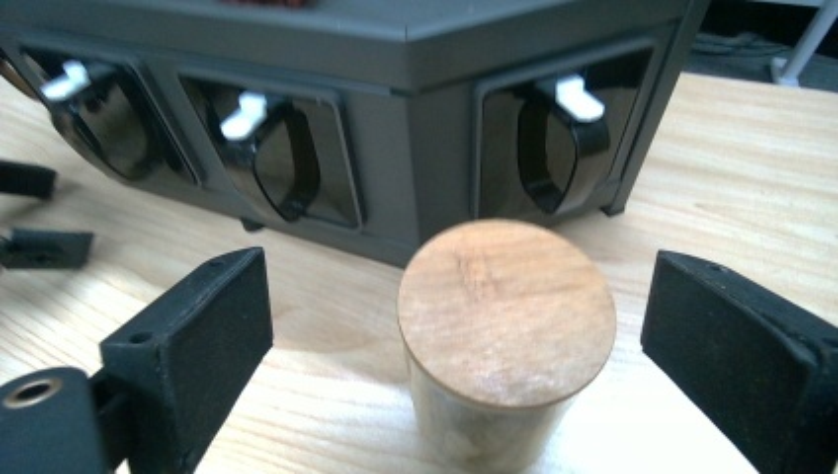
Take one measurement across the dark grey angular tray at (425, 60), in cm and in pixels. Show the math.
Real size ≈ 30.6 cm
Edge pixels: (60, 133), (653, 133)
Size in the image = 653 - 60 = 593 px
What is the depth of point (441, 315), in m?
0.13
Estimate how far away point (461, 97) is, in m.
0.17
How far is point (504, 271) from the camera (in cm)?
14.3
